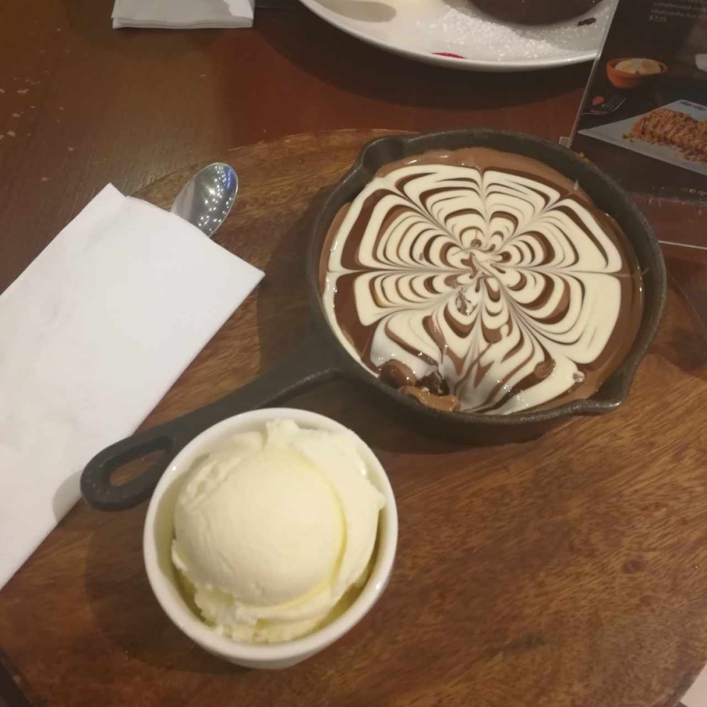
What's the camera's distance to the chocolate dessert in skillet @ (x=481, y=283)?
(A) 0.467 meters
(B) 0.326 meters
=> A
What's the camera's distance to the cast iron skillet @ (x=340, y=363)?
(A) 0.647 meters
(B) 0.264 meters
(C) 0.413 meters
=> C
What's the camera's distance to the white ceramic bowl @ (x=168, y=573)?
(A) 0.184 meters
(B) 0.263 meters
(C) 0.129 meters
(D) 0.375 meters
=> D
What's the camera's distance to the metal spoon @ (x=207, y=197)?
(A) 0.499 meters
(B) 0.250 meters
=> A
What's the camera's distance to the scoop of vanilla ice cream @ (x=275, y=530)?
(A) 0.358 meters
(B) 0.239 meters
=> A
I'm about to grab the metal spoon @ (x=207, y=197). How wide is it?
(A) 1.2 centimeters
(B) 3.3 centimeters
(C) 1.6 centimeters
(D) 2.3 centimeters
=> B
